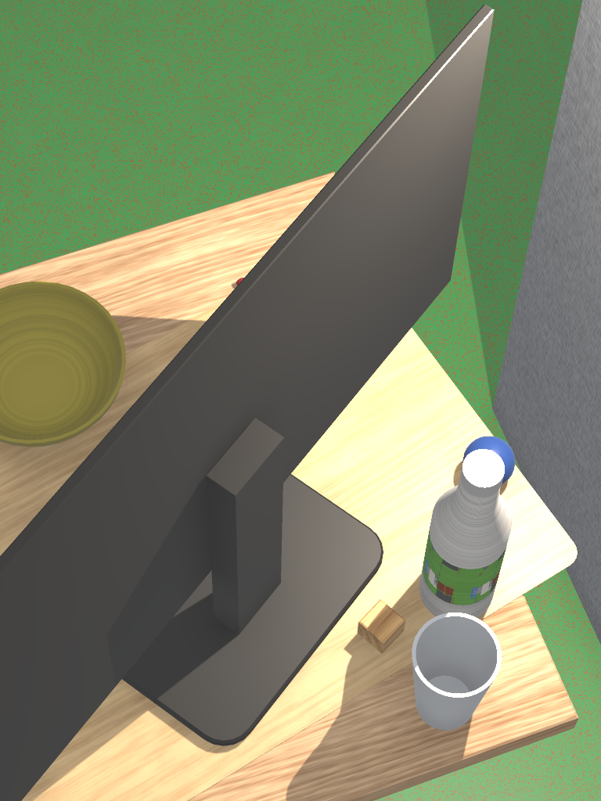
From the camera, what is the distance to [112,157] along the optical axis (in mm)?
2662

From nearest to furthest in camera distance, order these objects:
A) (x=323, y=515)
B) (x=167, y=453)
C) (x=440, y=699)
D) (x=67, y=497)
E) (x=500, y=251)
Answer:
(x=67, y=497), (x=167, y=453), (x=440, y=699), (x=323, y=515), (x=500, y=251)

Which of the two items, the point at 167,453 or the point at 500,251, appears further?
the point at 500,251

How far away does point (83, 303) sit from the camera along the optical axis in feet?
5.826

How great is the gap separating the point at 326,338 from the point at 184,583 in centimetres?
21.2

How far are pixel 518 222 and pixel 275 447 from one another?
1236 mm

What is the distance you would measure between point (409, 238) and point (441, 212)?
0.156 ft

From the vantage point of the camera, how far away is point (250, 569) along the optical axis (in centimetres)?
158.8

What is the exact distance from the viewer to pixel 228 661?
166.8cm

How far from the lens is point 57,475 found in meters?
1.748

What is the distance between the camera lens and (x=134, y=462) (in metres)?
1.303

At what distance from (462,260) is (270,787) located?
1.099m

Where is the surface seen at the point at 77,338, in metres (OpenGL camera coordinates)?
(-0.188, 0.052, -1.792)

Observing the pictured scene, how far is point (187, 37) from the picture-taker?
2.746 m

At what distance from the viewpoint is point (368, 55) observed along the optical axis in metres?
2.738

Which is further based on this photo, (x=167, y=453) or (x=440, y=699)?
(x=440, y=699)

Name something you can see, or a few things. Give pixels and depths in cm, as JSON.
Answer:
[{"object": "cube", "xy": [381, 626], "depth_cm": 166.6}, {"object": "cup", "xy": [453, 668], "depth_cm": 166.0}]

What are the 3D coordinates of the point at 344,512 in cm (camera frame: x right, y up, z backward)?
(3.6, -9.1, -172.7)
